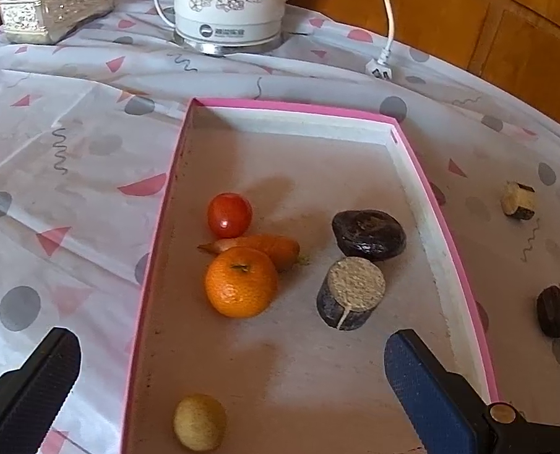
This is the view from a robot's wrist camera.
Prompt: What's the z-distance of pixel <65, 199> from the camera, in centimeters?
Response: 25.3 cm

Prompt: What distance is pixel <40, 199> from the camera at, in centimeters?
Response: 24.9 cm

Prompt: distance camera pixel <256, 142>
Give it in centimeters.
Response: 32.4 cm

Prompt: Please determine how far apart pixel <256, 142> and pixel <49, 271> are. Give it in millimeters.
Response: 198 mm

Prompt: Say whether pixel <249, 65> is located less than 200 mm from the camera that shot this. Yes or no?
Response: no

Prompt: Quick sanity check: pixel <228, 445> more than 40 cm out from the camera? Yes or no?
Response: no

